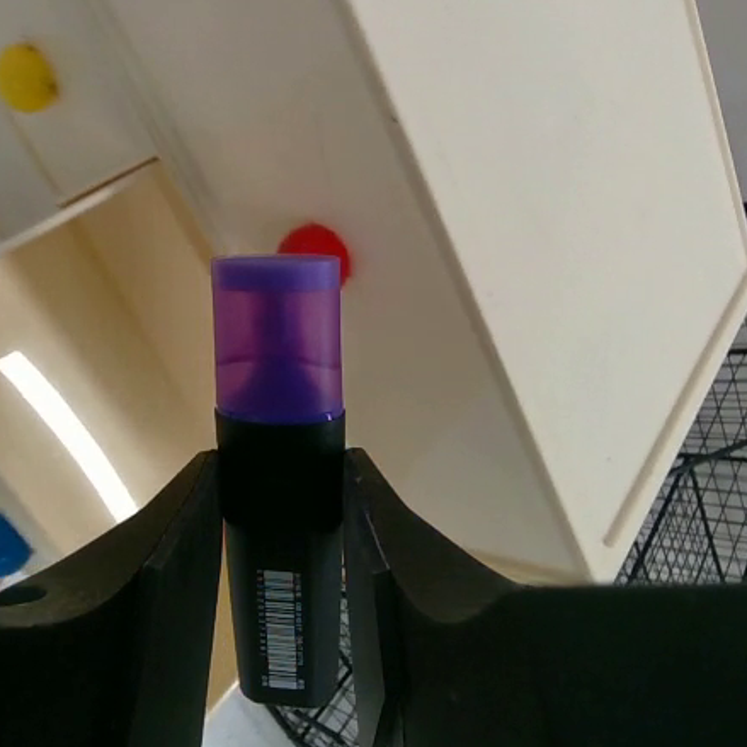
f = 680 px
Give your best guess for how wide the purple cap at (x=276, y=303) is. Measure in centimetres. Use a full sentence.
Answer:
The purple cap at (x=276, y=303) is roughly 2.5cm across.
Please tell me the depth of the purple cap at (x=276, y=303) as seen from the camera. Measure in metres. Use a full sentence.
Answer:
Measured from the camera, the purple cap at (x=276, y=303) is 0.126m away.
